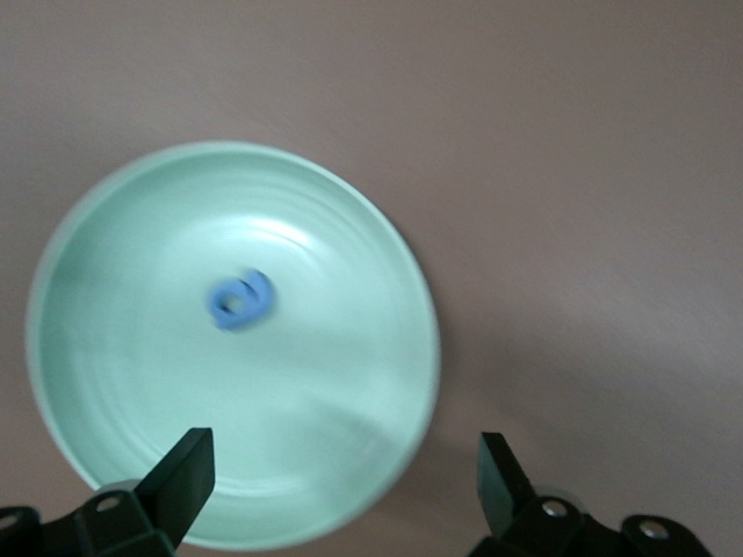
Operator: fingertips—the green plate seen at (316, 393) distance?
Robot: 78 millimeters.
